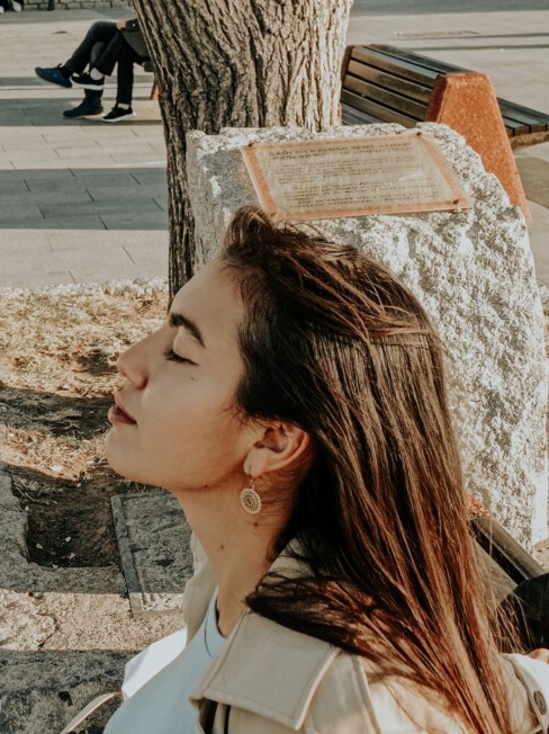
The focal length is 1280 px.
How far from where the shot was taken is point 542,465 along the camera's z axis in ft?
13.0

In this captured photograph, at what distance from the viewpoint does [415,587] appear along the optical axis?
1592mm

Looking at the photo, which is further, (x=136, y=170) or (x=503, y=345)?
(x=136, y=170)

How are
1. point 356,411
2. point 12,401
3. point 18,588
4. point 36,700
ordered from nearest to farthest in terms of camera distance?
point 356,411 → point 36,700 → point 18,588 → point 12,401

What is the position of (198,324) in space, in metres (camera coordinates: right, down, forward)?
(-0.10, -0.06, 1.75)

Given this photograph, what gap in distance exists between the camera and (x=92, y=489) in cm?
445

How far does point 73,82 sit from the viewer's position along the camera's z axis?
12651 millimetres

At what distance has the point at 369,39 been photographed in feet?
59.1

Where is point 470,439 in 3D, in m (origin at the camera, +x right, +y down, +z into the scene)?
(0.60, 0.22, 3.90)

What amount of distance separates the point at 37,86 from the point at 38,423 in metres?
10.6

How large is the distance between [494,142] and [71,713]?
507 cm

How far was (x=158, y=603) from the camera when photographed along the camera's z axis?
349 cm

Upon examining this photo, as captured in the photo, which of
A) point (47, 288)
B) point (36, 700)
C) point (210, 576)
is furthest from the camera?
point (47, 288)

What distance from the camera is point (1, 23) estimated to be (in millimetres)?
23167

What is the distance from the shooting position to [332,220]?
12.1ft

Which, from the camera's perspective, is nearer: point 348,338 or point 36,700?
point 348,338

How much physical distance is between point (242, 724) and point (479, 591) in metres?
0.47

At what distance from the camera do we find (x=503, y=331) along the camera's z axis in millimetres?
3835

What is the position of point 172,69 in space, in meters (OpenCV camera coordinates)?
(-0.36, -1.05, 4.55)

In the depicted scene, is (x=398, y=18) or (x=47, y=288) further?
(x=398, y=18)

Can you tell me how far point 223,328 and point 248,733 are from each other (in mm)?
567

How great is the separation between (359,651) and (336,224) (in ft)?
7.74

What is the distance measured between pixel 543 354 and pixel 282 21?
5.05 ft
